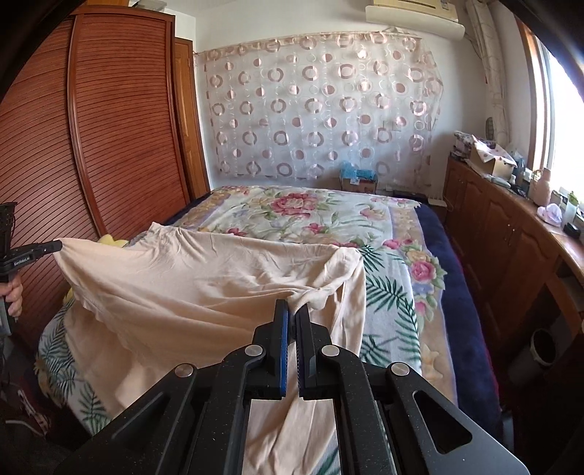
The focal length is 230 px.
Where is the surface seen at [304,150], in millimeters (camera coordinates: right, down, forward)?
(125, -879, 1883)

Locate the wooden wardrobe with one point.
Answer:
(91, 146)

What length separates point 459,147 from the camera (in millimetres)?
1324

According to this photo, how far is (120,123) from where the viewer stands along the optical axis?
72.0 centimetres

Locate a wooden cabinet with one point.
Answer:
(511,237)

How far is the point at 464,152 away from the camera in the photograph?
1.250m

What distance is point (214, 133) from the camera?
1.973m

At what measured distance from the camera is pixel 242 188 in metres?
1.449

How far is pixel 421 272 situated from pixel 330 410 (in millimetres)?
703

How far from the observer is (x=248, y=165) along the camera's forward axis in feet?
6.863

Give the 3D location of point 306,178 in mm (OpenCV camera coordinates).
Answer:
(143, -648, 2025)

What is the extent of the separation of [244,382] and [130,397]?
0.592 feet

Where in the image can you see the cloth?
(183,277)

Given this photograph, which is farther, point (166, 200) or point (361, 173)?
point (361, 173)

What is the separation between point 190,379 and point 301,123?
2037 mm

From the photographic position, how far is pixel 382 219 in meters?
1.083

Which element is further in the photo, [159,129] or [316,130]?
[316,130]

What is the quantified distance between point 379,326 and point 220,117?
2.252m

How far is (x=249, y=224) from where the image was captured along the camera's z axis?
3.647ft
